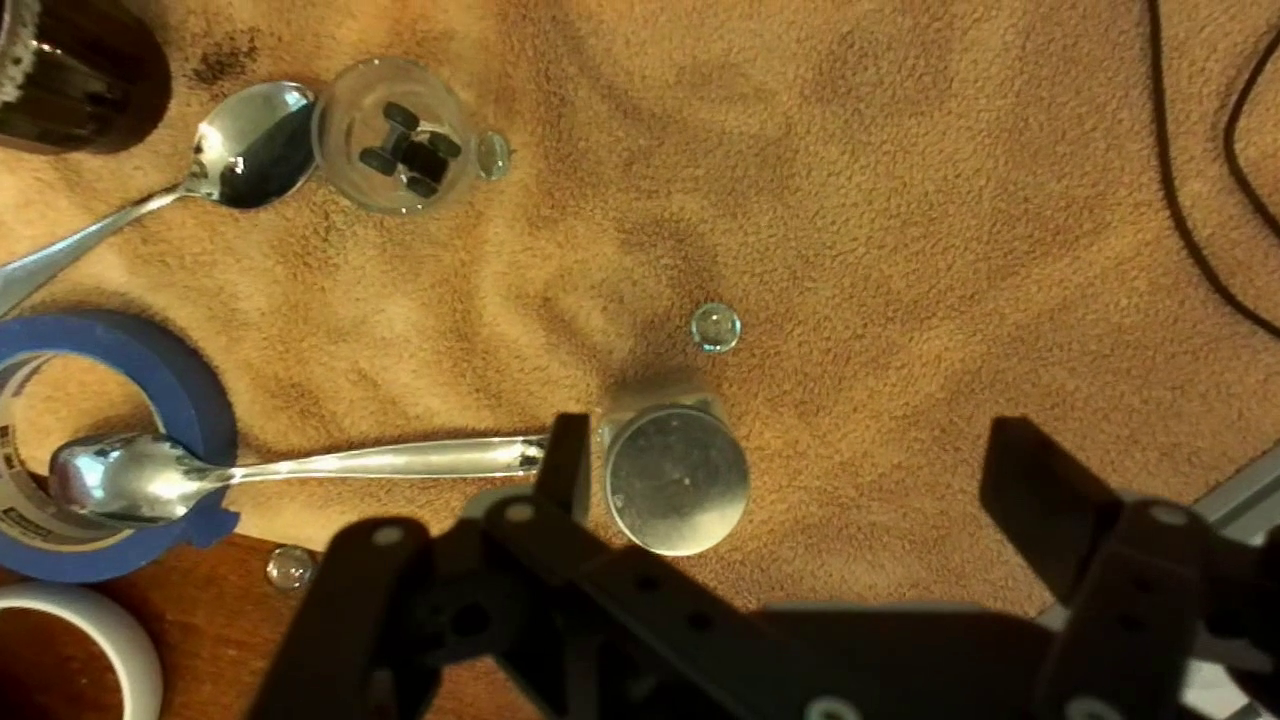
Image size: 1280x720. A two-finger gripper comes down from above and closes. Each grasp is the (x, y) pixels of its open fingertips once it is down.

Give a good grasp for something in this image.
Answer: [[358, 232], [460, 58]]

